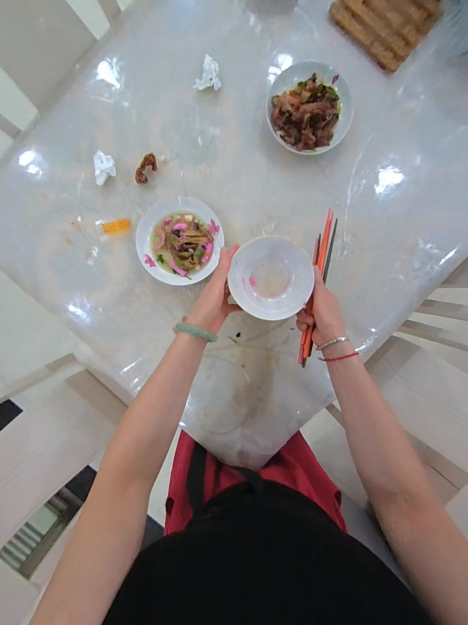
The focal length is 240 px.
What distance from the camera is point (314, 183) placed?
51.0cm

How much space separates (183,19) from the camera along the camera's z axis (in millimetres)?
476

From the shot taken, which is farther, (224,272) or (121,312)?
(121,312)

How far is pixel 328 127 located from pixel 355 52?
0.163 metres

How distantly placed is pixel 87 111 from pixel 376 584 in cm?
90.5

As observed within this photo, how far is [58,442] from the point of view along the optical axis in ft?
2.038

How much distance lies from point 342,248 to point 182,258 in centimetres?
33.4

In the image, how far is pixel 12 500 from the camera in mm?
502

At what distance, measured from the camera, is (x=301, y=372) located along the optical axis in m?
0.526

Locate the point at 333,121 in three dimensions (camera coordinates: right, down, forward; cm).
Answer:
(19.5, -37.4, 48.1)

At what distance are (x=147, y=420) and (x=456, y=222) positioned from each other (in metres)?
0.701

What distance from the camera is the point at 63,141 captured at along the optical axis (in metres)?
0.490

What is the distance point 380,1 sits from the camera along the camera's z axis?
48.0 cm

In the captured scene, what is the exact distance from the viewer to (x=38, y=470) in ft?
1.837

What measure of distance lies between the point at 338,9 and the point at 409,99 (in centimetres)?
21.9

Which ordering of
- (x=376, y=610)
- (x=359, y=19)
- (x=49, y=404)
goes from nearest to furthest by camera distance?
(x=376, y=610), (x=359, y=19), (x=49, y=404)

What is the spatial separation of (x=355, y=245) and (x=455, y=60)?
40.1 centimetres

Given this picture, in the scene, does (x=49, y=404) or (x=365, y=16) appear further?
(x=49, y=404)

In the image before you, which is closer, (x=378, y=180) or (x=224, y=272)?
(x=224, y=272)

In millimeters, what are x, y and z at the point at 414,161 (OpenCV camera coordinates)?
(374, -313, 508)

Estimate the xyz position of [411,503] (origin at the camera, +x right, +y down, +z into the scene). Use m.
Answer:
(0.202, 0.217, 0.278)

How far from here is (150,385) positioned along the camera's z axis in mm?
332

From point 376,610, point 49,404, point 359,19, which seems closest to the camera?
point 376,610
